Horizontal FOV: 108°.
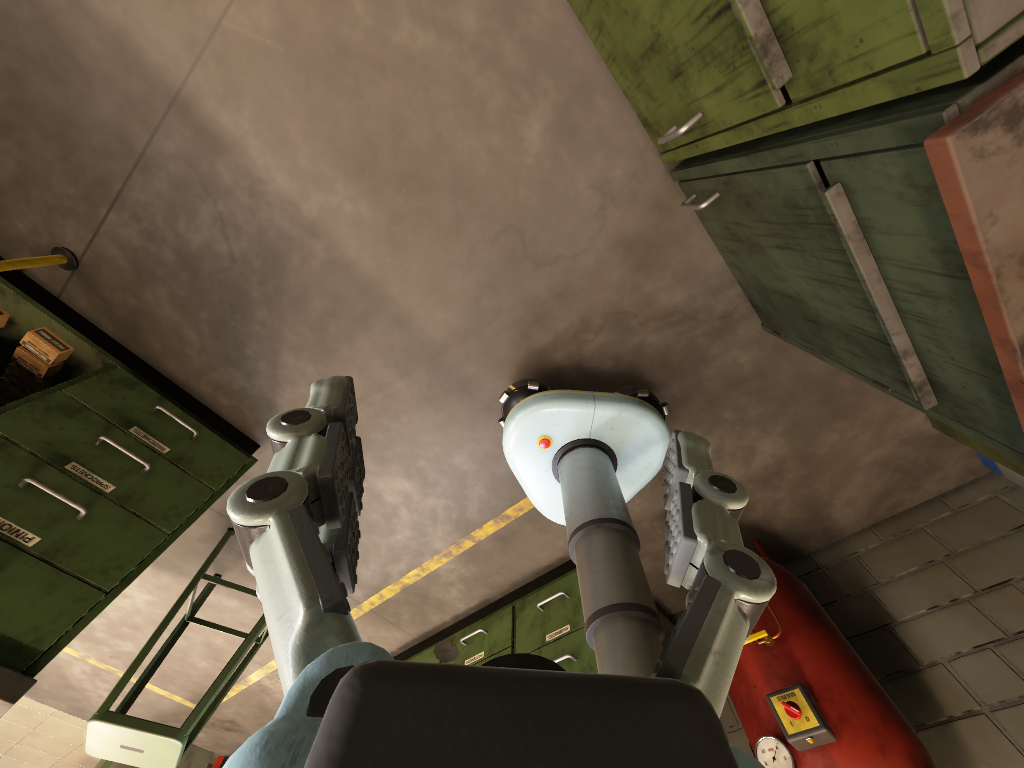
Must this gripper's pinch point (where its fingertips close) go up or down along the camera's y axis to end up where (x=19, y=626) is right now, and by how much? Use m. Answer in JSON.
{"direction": "down", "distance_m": 0.464}

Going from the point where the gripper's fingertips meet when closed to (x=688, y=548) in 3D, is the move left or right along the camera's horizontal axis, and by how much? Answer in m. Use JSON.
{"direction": "right", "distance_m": 0.044}

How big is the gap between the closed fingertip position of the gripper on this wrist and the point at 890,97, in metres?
0.526

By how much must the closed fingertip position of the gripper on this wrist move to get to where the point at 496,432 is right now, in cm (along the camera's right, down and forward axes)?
(-5.9, 16.1, 124.4)

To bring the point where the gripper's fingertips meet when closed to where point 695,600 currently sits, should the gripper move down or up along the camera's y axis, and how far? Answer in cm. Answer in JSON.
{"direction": "down", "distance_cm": 2.5}

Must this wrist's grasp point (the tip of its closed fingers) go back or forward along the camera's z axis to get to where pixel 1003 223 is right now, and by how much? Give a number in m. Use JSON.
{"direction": "forward", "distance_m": 0.204}

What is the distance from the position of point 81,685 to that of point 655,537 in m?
3.510

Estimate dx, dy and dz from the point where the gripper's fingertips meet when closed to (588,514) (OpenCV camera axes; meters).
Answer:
(0.175, 0.279, 0.707)

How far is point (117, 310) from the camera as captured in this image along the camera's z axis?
3.993 feet

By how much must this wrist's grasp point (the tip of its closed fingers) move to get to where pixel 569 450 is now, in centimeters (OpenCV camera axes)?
(16.7, 17.3, 93.7)

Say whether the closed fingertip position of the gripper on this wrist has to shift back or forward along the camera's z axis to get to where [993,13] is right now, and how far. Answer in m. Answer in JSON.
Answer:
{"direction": "forward", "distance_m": 0.141}

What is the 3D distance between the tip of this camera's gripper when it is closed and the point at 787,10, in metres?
0.569

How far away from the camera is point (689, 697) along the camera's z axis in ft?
0.098

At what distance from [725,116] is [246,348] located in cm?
145.3

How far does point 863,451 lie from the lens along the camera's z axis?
4.548ft

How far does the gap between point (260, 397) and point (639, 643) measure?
1397 millimetres

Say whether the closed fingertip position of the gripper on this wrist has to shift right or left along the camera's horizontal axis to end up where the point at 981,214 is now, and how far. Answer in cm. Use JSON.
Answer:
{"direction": "right", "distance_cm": 43.7}

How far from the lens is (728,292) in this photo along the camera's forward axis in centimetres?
114.5

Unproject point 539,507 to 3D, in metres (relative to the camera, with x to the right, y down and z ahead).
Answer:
(0.089, 0.402, 1.205)

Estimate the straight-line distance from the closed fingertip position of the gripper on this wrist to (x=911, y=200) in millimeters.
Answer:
574
